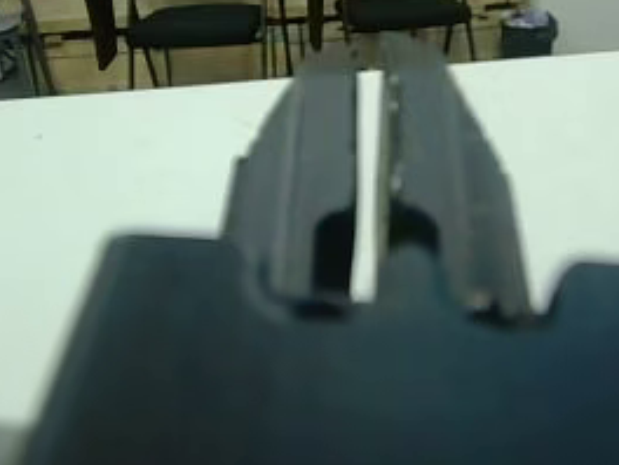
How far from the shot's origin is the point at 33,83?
9.682 ft

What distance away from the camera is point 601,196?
0.422 m

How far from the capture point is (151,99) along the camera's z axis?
0.631m

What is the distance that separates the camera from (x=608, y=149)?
47.6 cm

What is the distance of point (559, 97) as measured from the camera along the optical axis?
56.7 centimetres

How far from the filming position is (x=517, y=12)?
298.9 cm

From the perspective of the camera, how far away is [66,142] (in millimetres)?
558
